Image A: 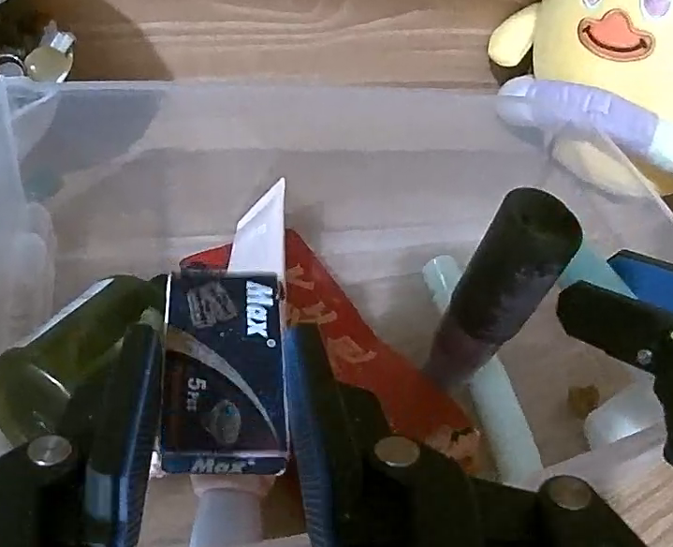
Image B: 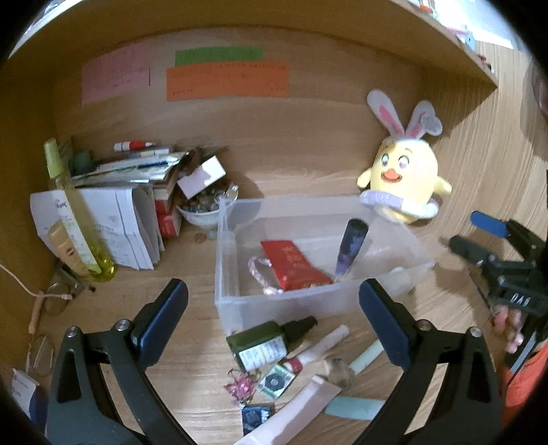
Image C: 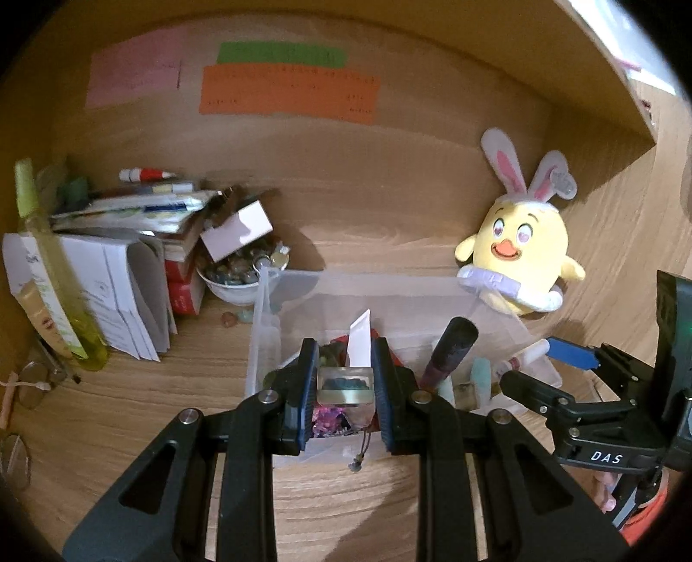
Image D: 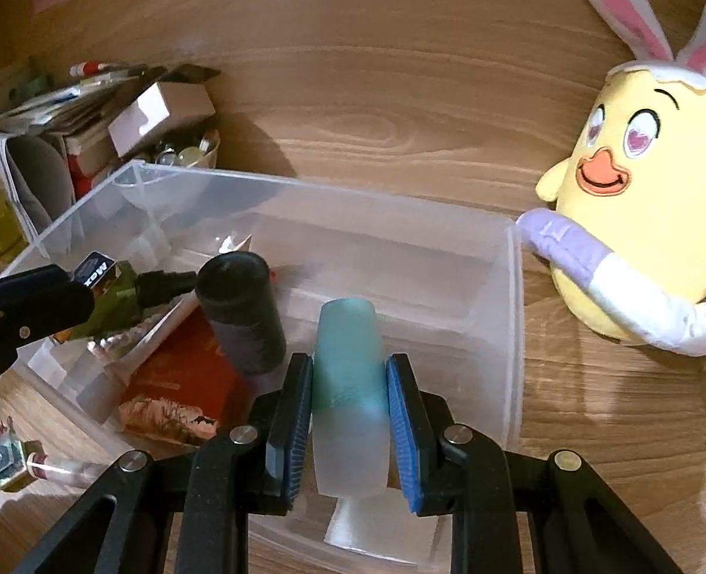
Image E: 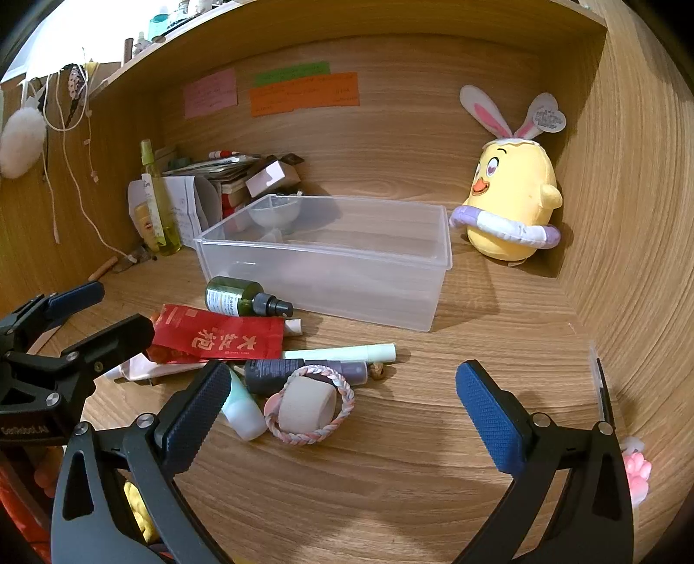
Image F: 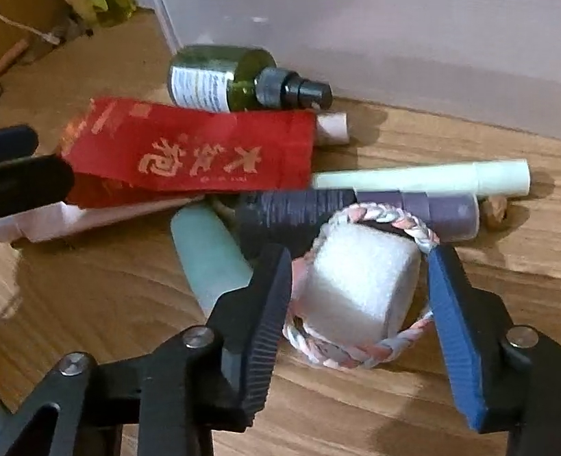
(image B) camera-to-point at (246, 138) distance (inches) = 14.0
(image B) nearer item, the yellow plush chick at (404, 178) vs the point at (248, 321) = point at (248, 321)
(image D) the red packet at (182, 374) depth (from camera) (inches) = 6.3
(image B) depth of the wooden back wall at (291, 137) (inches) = 14.7
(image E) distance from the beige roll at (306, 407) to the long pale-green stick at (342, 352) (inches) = 2.7
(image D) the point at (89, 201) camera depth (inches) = 7.4
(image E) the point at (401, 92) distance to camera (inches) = 13.5
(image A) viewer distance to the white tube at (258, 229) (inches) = 8.5
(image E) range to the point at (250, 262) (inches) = 10.0
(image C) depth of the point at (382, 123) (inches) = 11.3
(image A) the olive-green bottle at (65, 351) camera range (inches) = 5.2
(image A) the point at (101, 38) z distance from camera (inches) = 10.9
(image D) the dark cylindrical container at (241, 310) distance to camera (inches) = 4.3
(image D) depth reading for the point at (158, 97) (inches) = 9.0
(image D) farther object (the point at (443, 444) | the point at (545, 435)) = point at (545, 435)
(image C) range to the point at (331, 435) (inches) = 6.6
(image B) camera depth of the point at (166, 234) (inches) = 12.0
